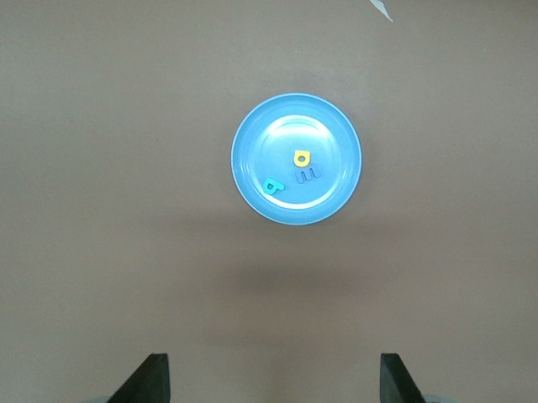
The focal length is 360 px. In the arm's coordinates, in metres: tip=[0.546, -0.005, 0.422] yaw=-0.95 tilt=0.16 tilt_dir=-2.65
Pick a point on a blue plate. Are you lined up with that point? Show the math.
Blue plate: pixel (278, 139)
Going straight down, the gripper lands at: (297, 199)
Gap right in the picture ≈ -0.027 m
Gap up in the picture ≈ 0.094 m
Picture right, in the arm's axes = (cos(yaw), sin(yaw)) = (cos(-0.95), sin(-0.95)) = (0.582, -0.813)
Picture up, in the arm's axes = (-sin(yaw), cos(yaw)) = (0.813, 0.582)
Move = gap right * picture right + gap up * picture up = -0.027 * (0.582, -0.813) + 0.094 * (0.813, 0.582) = (0.061, 0.077) m
Target = tip + move = (0.546, -0.005) + (0.061, 0.077) = (0.607, 0.072) m
Distance to move = sqrt(0.061^2 + 0.077^2) = 0.098 m
Lined up (within 0.02 m)? 0.098 >= 0.02, so no
